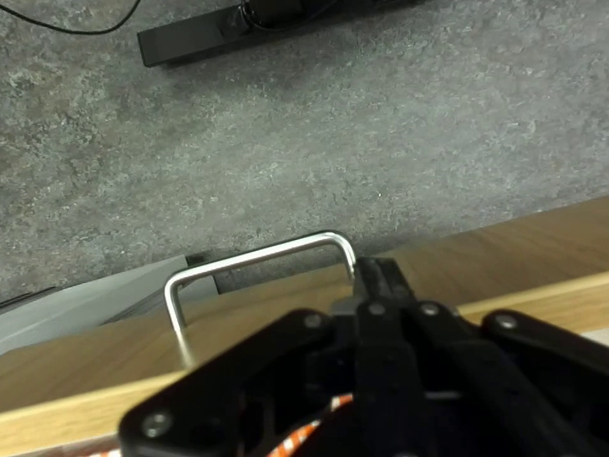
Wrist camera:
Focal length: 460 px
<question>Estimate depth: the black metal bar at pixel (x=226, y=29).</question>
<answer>~94.7 cm</answer>
